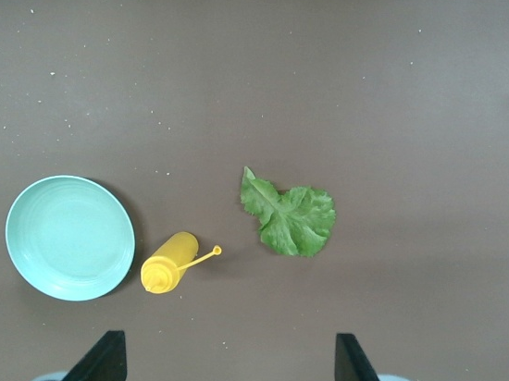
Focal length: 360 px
Horizontally in the camera view, the space between the yellow squeeze bottle @ <164, 269> and the green lettuce leaf lies on which side of the yellow squeeze bottle @ <164, 269>, right or left?
Answer:
right
A lid slides in horizontally and hides the yellow squeeze bottle @ <164, 269> only after hiding the green lettuce leaf. From which side of the image does it enter: left or right?
Answer:
right
